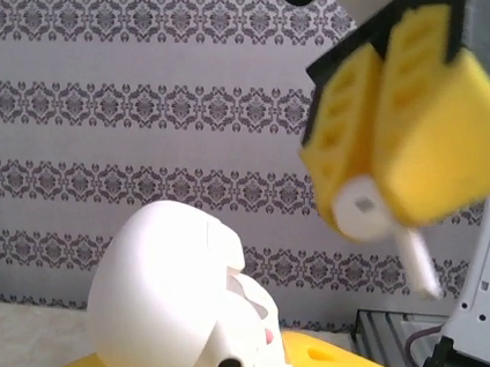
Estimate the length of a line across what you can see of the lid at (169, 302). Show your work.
Actual span ≈ 1.9 cm
Opposite edges: (98, 267), (214, 325)
Apparent span = √((214 − 98)² + (325 − 267)²) = 130 px
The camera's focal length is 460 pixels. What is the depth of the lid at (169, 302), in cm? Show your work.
Depth = focal length × actual span ÷ apparent span = 460 × 1.9 ÷ 130 = 6.7 cm
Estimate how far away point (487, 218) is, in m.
0.441
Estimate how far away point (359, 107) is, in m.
0.130
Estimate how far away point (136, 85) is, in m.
0.725
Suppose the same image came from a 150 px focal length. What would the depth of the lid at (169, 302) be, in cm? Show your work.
Depth = focal length × actual span ÷ apparent span = 150 × 1.9 ÷ 130 = 2.2 cm
